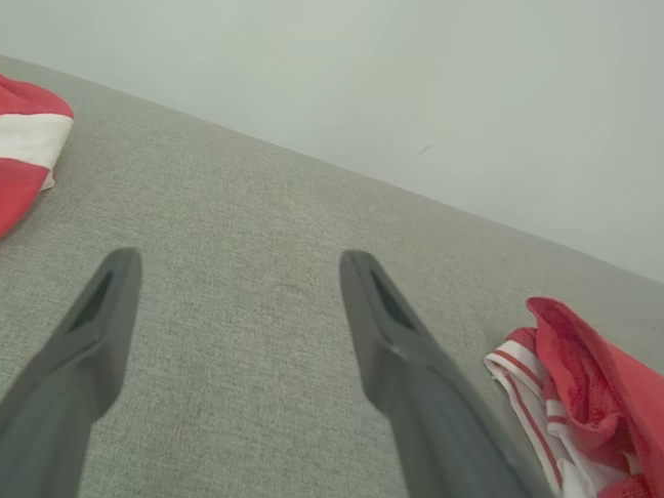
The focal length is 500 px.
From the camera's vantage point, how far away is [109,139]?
0.33 meters

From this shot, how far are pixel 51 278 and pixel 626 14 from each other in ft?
2.30

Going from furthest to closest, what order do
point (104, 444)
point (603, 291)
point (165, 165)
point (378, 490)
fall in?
1. point (603, 291)
2. point (165, 165)
3. point (378, 490)
4. point (104, 444)

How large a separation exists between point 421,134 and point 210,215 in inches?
17.54

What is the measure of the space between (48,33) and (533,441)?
0.64 m

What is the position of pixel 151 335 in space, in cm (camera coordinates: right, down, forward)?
(-8.2, 4.0, 21.5)

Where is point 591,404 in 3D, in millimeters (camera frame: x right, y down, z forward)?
(122, 74, 266)

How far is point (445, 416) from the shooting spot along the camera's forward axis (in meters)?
0.08

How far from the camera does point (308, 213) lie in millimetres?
361

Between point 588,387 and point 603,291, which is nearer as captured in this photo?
point 588,387

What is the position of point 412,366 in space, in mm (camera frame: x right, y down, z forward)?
(12, 19, 85)

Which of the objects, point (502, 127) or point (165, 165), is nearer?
point (165, 165)

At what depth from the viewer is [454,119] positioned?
684mm

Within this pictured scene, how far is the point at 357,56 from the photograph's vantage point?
623 mm

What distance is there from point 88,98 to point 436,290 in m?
0.31

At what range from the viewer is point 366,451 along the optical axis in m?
0.23

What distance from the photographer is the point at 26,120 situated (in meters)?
0.24

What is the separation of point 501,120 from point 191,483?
0.63 metres

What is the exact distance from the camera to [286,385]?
0.23m

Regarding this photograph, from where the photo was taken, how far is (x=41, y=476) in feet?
0.18

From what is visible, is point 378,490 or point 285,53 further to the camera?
point 285,53

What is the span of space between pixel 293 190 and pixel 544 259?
249mm

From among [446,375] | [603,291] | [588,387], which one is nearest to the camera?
[446,375]
